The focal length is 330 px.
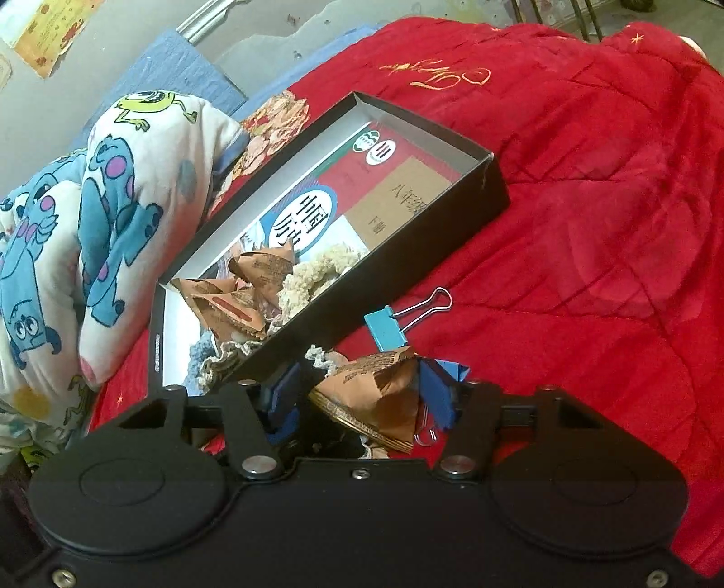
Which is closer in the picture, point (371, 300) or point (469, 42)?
point (371, 300)

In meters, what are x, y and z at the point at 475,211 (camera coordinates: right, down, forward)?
(0.065, -0.041, 0.180)

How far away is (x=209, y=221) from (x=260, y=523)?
0.358 meters

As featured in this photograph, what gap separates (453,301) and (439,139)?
116 mm

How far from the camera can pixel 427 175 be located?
9.14 inches

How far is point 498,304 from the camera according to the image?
0.163m

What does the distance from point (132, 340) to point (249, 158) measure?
0.333 metres

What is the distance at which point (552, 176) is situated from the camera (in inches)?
6.91

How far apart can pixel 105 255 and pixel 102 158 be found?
0.139 m

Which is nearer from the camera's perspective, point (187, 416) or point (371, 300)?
point (187, 416)

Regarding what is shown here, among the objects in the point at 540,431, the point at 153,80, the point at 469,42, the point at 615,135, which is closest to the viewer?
the point at 540,431

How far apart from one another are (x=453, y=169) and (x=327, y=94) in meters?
0.330

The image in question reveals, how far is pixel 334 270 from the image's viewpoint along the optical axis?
0.229 m

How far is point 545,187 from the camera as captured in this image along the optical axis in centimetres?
17.6

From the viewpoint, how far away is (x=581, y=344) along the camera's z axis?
0.417 ft

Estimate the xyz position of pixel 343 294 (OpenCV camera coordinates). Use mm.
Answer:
(-9, 5, 184)

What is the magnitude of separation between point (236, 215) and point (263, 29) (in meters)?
0.895

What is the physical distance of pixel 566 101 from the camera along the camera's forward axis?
17.2cm

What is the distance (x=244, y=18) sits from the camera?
2.535 ft

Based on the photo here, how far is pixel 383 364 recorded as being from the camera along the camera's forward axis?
0.426 ft

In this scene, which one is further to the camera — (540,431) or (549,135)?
(549,135)

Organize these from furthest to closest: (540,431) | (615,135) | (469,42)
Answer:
1. (469,42)
2. (615,135)
3. (540,431)

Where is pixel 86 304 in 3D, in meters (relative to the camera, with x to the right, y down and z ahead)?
(-0.432, 0.031, 0.402)
